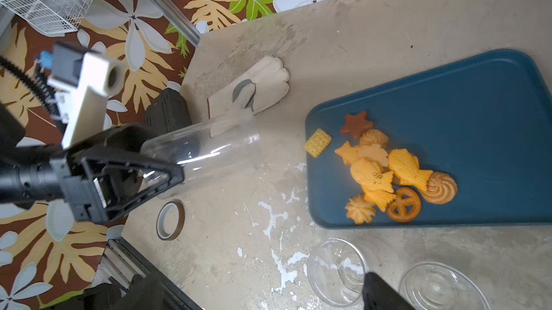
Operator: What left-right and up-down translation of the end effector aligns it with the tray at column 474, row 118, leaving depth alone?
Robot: Right 11.5 in; up 0.0 in
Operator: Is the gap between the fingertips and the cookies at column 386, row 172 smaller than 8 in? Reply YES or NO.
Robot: NO
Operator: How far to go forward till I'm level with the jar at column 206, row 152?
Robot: 5.3 in
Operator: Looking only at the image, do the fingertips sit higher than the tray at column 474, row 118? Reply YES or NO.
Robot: NO
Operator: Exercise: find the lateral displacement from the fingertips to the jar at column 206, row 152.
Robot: Left 2.1 in
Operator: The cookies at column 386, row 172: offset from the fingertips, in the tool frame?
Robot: Right 7.2 in; down 2.8 in; forward 8.6 in
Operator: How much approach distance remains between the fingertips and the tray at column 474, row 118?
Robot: 9.3 in
